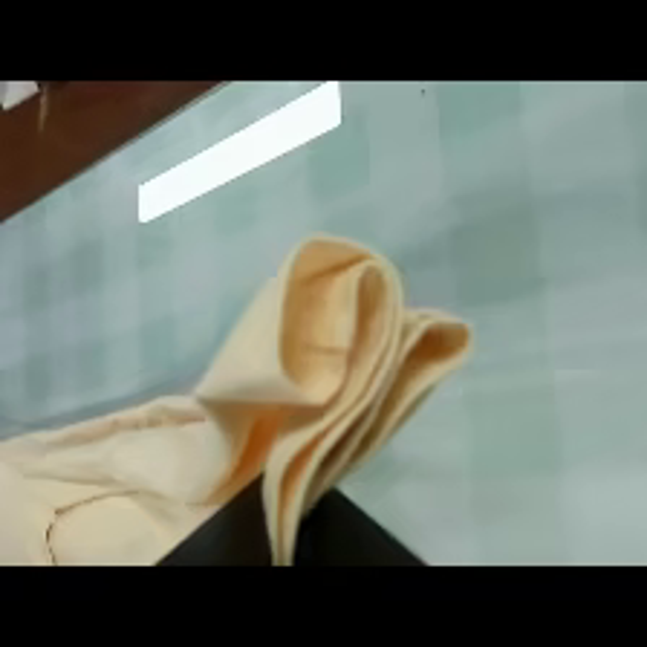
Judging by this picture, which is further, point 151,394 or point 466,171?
point 151,394

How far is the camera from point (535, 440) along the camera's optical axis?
26.0 cm

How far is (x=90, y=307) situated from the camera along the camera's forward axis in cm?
48.8

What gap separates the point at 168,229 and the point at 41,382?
0.189 m

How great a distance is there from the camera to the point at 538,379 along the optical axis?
260mm

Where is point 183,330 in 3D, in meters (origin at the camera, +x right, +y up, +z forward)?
(-0.061, 0.018, 0.412)

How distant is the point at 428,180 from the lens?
0.298 meters

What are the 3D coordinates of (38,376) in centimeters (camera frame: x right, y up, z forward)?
(-19.6, -1.4, 53.6)

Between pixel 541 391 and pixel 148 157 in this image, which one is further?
pixel 148 157

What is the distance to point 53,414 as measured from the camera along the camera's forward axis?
0.517m

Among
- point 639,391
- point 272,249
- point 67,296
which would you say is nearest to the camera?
point 639,391

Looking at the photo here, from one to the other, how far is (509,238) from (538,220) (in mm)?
13

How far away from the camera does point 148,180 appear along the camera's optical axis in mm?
447

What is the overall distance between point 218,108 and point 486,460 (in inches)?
10.39

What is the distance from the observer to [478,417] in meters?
0.277

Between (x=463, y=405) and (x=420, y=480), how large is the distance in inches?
1.58

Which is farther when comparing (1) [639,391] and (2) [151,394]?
(2) [151,394]

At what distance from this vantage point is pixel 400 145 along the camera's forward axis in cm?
31.0

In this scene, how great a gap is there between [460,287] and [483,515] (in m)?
0.097

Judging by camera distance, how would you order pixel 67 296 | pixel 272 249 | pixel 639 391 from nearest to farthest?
pixel 639 391
pixel 272 249
pixel 67 296

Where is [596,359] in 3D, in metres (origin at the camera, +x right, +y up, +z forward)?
(0.117, 0.000, 0.245)

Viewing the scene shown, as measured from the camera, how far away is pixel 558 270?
0.842 feet
